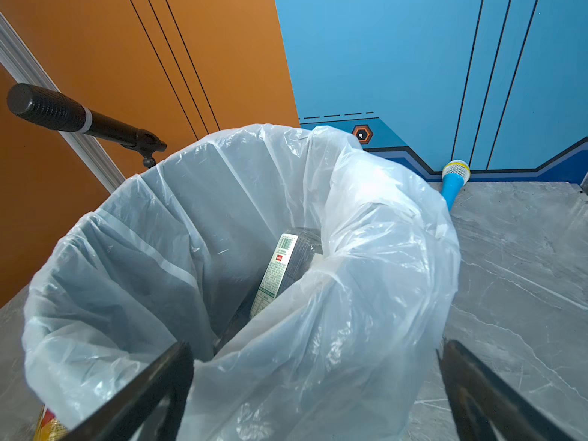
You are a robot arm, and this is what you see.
Prompt: Along the approach axis only, how far from the fingertips to the labelled bottle in inches?
Response: 6.8

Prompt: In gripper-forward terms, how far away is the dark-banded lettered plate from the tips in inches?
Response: dark-banded lettered plate not found

